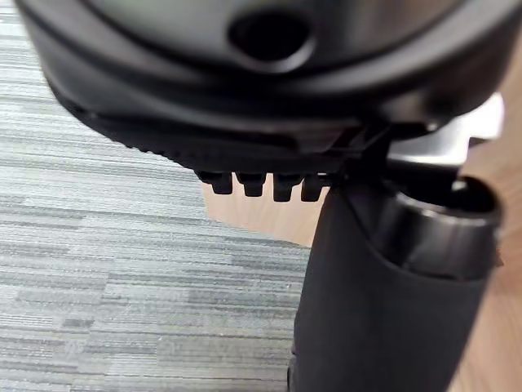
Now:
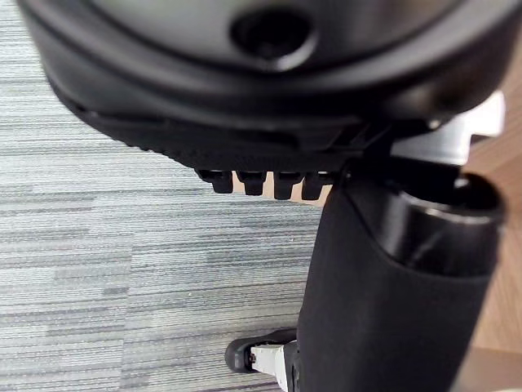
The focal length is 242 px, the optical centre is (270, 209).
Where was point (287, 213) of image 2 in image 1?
[285, 256]
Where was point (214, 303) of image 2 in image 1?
[186, 354]
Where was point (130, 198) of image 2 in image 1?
[120, 222]
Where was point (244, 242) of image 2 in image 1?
[233, 282]
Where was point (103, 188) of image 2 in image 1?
[95, 208]
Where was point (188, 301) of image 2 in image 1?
[156, 347]
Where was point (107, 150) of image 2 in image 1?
[109, 172]
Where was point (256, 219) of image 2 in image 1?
[251, 258]
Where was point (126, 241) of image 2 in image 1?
[103, 267]
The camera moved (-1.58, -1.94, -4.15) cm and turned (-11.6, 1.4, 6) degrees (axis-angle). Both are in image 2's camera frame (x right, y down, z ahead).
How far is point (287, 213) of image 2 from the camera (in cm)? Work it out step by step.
Same point in image 1: (285, 256)
Lens distortion: small
Without the rotation = (285, 256) rotated by (11.6, -1.4, -6) degrees = (281, 205)
Parallax in y = 205 − 213 = -8 px, too small to triangulate
Depth by eye ≈ 56.7 cm
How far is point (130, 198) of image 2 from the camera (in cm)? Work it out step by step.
Same point in image 1: (120, 222)
Lens distortion: small
Without the rotation = (120, 222) rotated by (11.6, -1.4, -6) degrees = (111, 189)
Parallax in x = 111 − 130 = -19 px
Pixels from centre = 111 − 270 = -159 px
Depth = (focal length × move right − pixels from centre × move ahead) ÷ parallax = (242 × (-1.58) − (-159) × (-4.15)) ÷ (-19) = (-382.36 − 659.85) ÷ (-19) = -1042.21 ÷ (-19) = 54.9 cm
